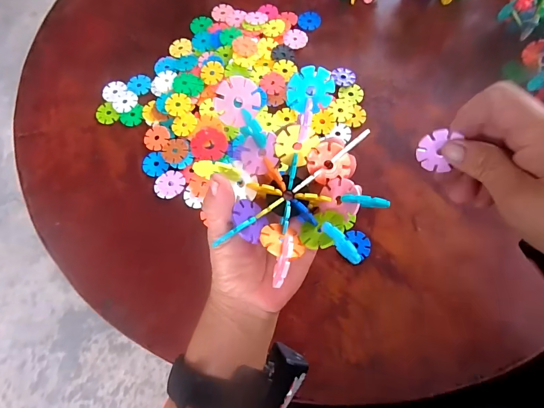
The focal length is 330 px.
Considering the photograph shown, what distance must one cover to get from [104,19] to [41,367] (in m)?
0.823

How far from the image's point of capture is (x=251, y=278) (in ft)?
0.783

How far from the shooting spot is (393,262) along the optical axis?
1.141 ft

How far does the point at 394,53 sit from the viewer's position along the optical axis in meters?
0.441

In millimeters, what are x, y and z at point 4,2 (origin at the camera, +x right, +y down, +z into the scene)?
(-848, -638, 1037)

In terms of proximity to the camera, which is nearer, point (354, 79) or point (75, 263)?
point (75, 263)

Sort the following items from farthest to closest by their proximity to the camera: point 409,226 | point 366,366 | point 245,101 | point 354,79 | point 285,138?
point 354,79
point 409,226
point 366,366
point 285,138
point 245,101

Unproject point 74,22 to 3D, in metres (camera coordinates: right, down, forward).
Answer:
(-0.282, -0.259, 0.467)

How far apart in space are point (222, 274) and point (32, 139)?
0.344m

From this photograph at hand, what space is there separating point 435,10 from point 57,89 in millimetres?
530

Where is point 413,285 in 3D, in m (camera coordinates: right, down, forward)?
(0.144, 0.083, 0.338)

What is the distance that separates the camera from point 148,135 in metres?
0.406

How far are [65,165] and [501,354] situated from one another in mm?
509

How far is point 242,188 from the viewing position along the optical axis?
23.4 centimetres

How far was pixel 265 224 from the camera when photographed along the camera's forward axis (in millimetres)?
234

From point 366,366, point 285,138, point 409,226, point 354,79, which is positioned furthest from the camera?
point 354,79

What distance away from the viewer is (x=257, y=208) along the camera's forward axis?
9.26 inches

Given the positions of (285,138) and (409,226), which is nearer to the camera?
(285,138)

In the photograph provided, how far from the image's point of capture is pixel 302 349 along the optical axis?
1.074ft

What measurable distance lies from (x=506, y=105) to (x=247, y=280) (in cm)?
19.3

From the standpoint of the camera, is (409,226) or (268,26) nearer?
(409,226)

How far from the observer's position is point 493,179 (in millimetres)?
195

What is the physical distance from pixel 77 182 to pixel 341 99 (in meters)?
0.334
